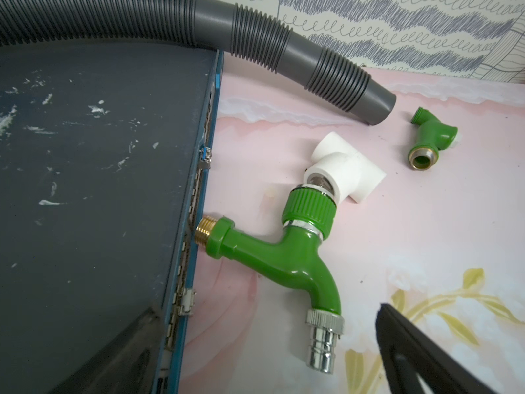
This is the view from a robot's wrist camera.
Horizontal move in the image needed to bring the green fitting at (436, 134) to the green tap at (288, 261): left.
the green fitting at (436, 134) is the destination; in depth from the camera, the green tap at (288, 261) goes farther
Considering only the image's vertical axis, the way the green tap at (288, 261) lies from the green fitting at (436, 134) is down.
